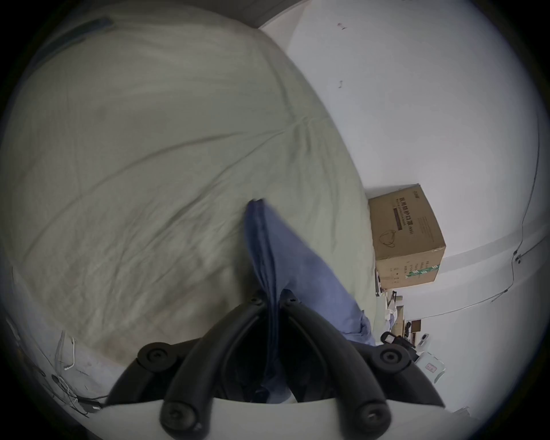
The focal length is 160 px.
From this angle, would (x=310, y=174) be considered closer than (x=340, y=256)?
Yes

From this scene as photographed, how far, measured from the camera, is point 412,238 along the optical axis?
79.3 cm

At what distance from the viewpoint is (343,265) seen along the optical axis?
35.3 cm

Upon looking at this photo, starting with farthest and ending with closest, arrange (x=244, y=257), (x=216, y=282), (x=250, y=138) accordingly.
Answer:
(x=250, y=138), (x=244, y=257), (x=216, y=282)

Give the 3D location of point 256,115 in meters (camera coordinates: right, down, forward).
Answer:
(-0.028, -0.155, 0.208)

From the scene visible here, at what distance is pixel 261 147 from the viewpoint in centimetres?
20.0

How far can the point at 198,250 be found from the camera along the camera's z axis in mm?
111

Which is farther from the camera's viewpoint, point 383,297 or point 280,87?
point 383,297

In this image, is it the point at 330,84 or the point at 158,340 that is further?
the point at 330,84

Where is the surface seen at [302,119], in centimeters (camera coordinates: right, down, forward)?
(7.1, -26.5, 36.9)

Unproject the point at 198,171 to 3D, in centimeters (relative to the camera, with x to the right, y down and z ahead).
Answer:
(-6.5, -4.2, 12.3)

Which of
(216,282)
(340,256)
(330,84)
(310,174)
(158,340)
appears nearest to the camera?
(158,340)

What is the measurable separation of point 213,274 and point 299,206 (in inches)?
6.54

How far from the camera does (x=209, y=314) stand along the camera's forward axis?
0.341ft

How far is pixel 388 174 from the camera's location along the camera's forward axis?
103.3 cm

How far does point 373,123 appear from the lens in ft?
2.67

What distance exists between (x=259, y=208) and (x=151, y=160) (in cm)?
10.9

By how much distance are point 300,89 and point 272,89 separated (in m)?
0.32

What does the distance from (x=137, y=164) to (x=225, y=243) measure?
9.3cm

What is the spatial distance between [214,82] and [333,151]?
1.635 feet

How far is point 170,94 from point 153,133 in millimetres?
55

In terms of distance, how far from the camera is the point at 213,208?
0.425ft

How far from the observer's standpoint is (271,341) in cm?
7.8
